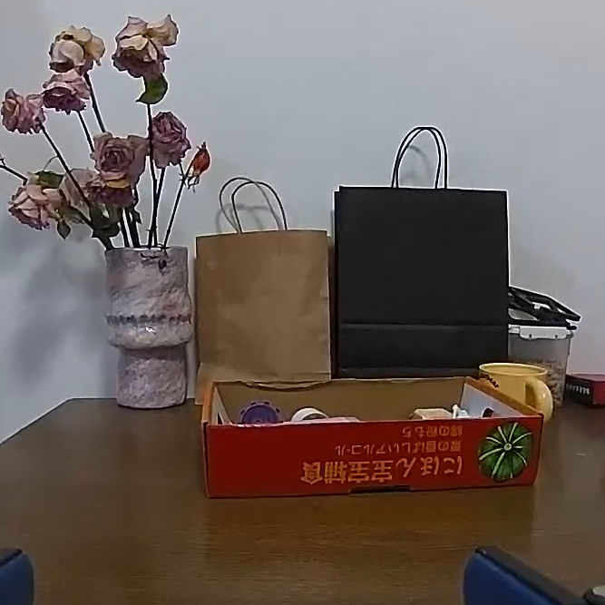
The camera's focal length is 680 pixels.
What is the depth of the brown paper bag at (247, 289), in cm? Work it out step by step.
Physical size ~ 20.8 cm
Edges: (195, 290), (328, 288)
Size in pixels = sqrt((328 - 195)**2 + (290 - 288)**2) = 133 px
Distance from the camera = focal length * physical size / size in pixels = 680 * 20.8 / 133 = 106.3 cm
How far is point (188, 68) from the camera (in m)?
1.02
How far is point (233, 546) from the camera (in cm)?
51.5
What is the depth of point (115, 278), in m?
0.98
